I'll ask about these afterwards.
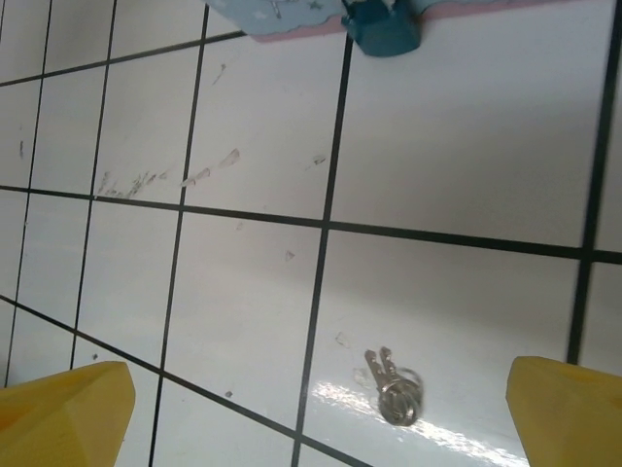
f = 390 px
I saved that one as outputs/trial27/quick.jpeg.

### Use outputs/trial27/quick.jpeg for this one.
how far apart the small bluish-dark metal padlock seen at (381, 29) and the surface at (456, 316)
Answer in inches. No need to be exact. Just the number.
4

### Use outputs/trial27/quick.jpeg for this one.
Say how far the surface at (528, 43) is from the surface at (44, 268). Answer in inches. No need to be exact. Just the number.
14

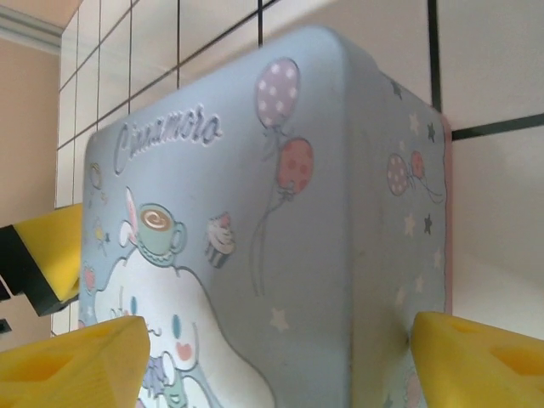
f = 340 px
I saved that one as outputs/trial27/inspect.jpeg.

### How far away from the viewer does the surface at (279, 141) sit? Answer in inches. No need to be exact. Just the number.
3

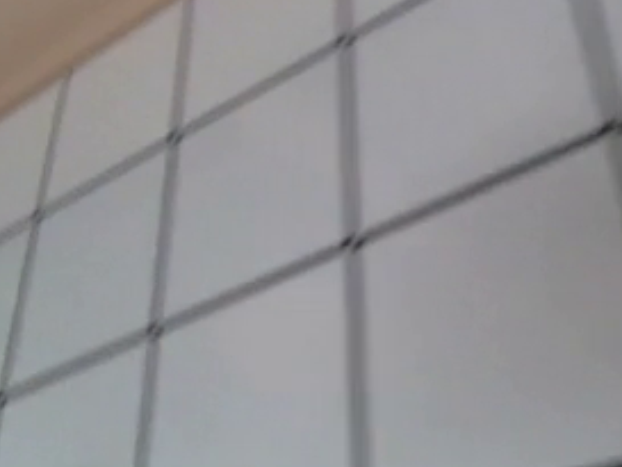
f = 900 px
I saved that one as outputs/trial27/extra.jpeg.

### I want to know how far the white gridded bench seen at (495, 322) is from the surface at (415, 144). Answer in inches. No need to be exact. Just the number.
3

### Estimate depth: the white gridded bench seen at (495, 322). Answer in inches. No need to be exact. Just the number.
10

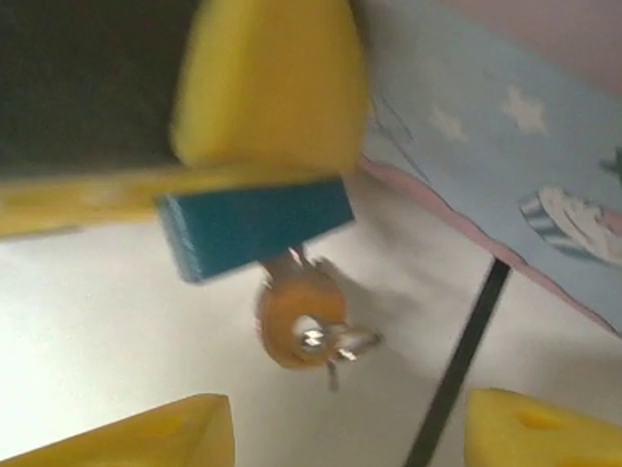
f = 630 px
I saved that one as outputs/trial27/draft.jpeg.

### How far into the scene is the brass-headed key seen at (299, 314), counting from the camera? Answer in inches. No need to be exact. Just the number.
3

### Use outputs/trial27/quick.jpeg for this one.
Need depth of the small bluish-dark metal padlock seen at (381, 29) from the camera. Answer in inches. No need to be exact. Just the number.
6

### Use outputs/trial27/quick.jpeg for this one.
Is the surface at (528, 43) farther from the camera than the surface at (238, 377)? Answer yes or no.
no

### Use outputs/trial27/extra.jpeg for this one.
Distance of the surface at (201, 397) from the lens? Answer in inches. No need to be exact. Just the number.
13

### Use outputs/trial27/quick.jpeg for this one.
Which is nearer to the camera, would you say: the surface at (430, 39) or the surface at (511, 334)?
surface at (511, 334)

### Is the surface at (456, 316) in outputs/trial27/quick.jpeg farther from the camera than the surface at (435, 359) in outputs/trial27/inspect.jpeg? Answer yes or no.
yes

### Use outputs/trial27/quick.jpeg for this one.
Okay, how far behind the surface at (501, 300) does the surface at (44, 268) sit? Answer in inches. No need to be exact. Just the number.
7

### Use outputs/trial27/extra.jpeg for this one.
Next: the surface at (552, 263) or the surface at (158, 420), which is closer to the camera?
surface at (552, 263)

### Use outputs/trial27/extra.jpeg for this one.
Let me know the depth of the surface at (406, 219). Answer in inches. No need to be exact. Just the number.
12

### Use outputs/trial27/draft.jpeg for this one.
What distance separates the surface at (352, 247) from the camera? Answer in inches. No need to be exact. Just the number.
5

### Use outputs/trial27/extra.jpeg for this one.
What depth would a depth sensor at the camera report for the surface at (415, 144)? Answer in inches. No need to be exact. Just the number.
12

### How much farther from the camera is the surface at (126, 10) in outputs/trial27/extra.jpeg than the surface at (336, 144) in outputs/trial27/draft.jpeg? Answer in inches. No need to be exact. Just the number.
17

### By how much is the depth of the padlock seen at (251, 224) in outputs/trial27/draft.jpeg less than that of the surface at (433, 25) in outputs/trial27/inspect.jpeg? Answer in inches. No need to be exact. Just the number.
2

